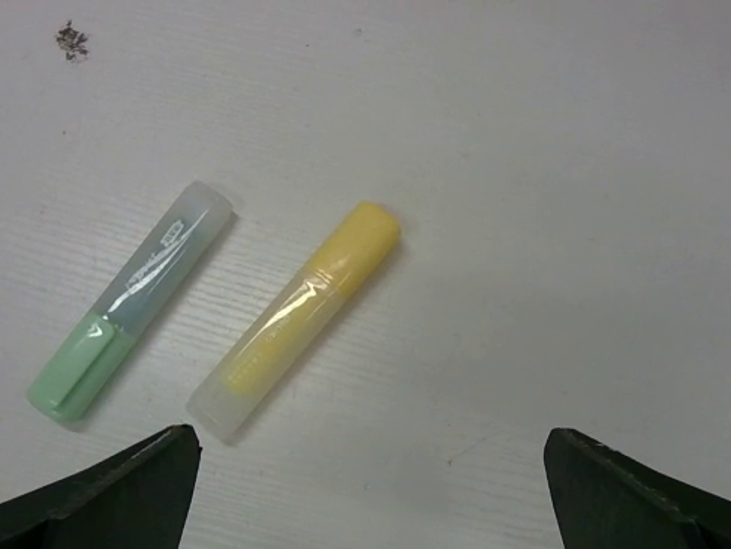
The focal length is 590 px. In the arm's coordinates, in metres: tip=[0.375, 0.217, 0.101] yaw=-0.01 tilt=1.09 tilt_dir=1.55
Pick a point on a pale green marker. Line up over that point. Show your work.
Pale green marker: pixel (71, 378)
Going straight down, the gripper lands at: (366, 462)
Error right in the picture ≈ -0.118 m
Error up in the picture ≈ 0.032 m
Picture right, in the arm's axes = (cos(yaw), sin(yaw)) = (cos(-0.01), sin(-0.01)) = (1.000, -0.010)
Picture up, in the arm's axes = (-sin(yaw), cos(yaw)) = (0.010, 1.000)
Move = error right × picture right + error up × picture up = -0.118 × (1.000, -0.010) + 0.032 × (0.010, 1.000) = (-0.118, 0.033) m
Goal = tip + move = (0.375, 0.217) + (-0.118, 0.033) = (0.257, 0.250) m
Distance to move = √((-0.118)² + 0.033²) = 0.123 m
Lined up before moving (within 0.02 m)? 0.123 ≥ 0.02, so no
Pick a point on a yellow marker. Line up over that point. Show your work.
Yellow marker: pixel (364, 239)
Going straight down, the gripper lands at: (366, 462)
Error right in the picture ≈ -0.001 m
Error up in the picture ≈ 0.091 m
Picture right, in the arm's axes = (cos(yaw), sin(yaw)) = (cos(-0.01), sin(-0.01)) = (1.000, -0.010)
Picture up, in the arm's axes = (-sin(yaw), cos(yaw)) = (0.010, 1.000)
Move = error right × picture right + error up × picture up = -0.001 × (1.000, -0.010) + 0.091 × (0.010, 1.000) = (0.000, 0.091) m
Goal = tip + move = (0.375, 0.217) + (0.000, 0.091) = (0.375, 0.308) m
Distance to move = √(0.000² + 0.091²) = 0.091 m
Lined up before moving (within 0.02 m)? 0.091 ≥ 0.02, so no
